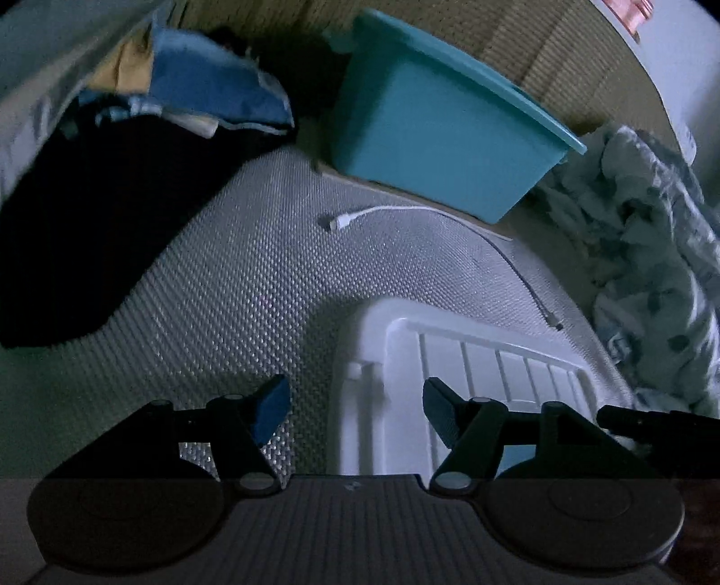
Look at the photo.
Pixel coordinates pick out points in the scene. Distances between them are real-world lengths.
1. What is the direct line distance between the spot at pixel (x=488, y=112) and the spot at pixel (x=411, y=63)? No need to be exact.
Approximately 9 cm
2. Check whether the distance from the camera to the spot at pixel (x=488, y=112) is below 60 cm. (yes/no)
Yes
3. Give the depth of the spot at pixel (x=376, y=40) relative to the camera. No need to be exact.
Approximately 21 cm
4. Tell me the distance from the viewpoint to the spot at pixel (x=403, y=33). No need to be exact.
Approximately 18 cm
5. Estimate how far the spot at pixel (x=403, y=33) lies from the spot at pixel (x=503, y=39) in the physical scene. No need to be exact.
Approximately 33 cm
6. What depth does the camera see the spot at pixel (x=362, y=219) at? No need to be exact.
Approximately 28 cm
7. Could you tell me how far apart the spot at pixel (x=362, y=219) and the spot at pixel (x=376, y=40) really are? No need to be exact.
Approximately 16 cm
